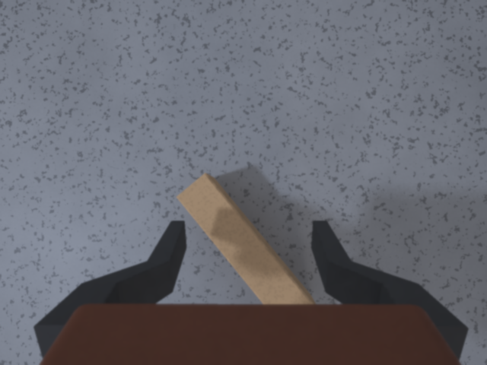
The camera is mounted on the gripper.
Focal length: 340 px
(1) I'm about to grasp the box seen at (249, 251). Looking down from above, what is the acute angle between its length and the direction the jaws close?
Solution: About 50°.
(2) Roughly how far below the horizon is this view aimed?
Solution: About 86°.
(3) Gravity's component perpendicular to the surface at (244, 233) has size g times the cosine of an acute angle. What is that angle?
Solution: About 0°.
